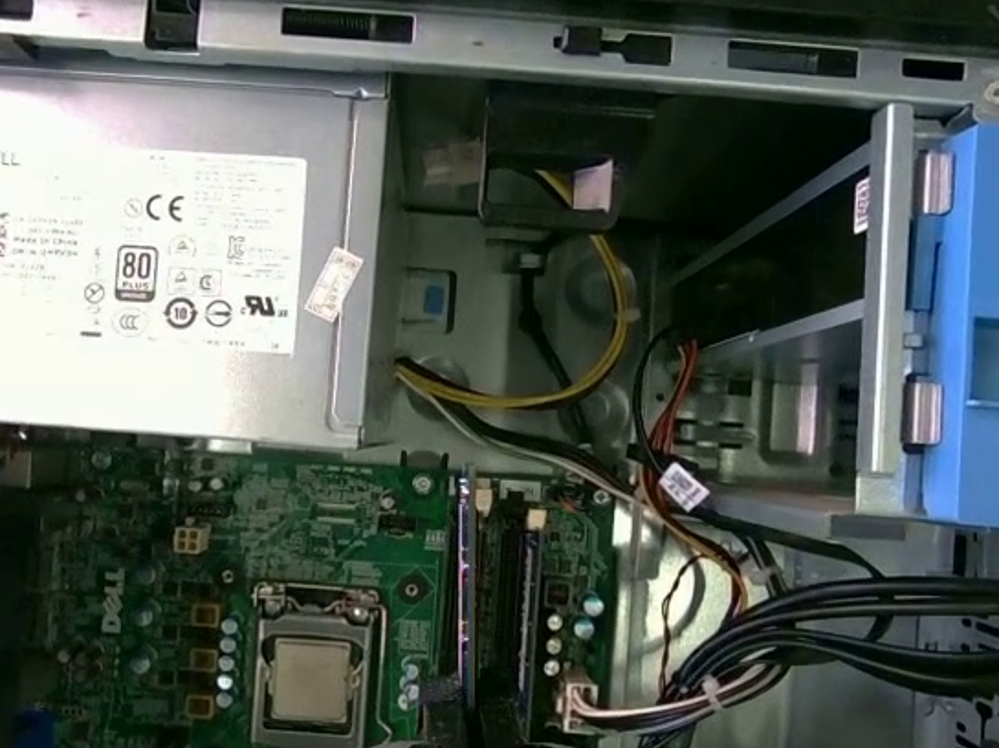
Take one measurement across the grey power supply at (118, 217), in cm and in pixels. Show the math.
True size ≈ 7.8 cm
Opposite edges: (108, 429), (126, 67)
Size in pixels = √((126 - 108)² + (429 - 67)²) = 362 px
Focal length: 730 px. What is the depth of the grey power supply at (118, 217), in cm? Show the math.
Distance from the camera = focal length · true size / size in pixels = 730 · 7.8 / 362 = 15.7 cm
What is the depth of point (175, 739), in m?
0.29
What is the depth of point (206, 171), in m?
0.16
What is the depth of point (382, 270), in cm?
17.1
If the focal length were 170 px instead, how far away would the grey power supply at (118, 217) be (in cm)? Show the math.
Distance from the camera = focal length · true size / size in pixels = 170 · 7.8 / 362 = 3.7 cm
